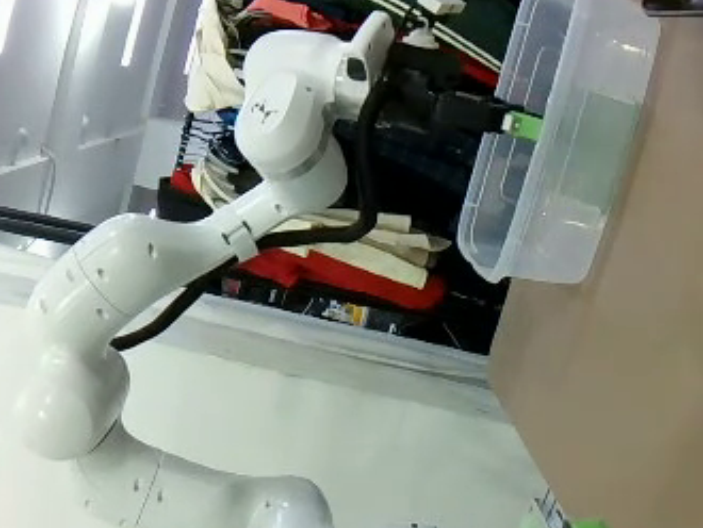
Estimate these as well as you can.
Query: depth from camera for the spot at x=231, y=377
Result: 6.4ft from the camera.
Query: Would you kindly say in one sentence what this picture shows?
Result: A white robot arm reaches towards a clear plastic container, with piles of fabric in the background.
Query: Which one is less deep in the scene, the spot at x=386, y=207 or the spot at x=623, y=182?
Result: Looks like the spot at x=623, y=182.
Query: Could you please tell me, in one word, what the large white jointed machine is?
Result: Robot
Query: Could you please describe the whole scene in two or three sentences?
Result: The view is tilted, with a white jointed arm and a black cable running along it on the left. At the upper right, a translucent plastic container rests on a brownish surface. Behind them are heaps of red, cream and dark cloth, and a pale surface fills the lower part of the view.
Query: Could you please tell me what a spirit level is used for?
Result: Checking whether a surface is level
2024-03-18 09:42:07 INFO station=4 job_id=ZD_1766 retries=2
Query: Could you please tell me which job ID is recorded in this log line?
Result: The job ID recorded is ZD_1766.
Query: How far is the box at x=565, y=139 from where the picture was taken?
Result: Roughly 2.3ft.
